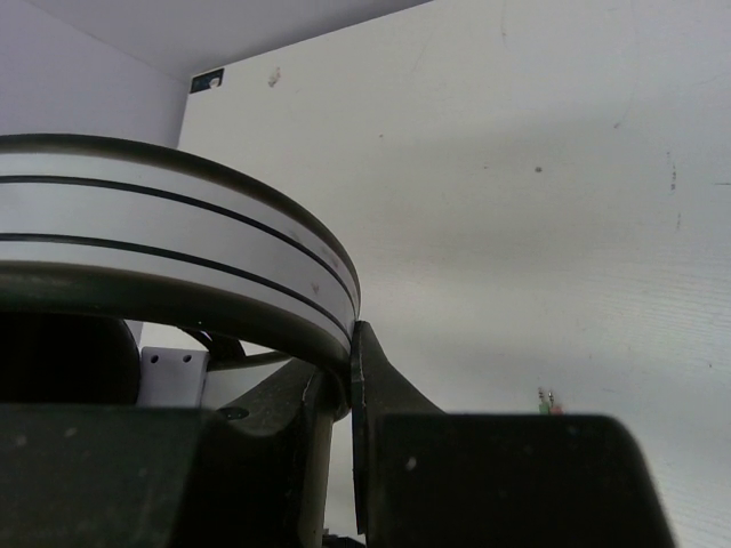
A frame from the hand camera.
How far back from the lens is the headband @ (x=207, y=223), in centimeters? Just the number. 8.2
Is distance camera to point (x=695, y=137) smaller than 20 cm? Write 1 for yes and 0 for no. 0
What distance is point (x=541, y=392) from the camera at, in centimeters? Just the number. 39.9
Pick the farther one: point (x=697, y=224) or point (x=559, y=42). point (x=559, y=42)
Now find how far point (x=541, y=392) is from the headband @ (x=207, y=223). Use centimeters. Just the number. 38.5
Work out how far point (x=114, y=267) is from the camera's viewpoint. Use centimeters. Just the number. 7.1
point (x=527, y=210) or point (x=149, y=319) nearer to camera point (x=149, y=319)
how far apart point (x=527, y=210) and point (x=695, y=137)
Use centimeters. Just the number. 14.1
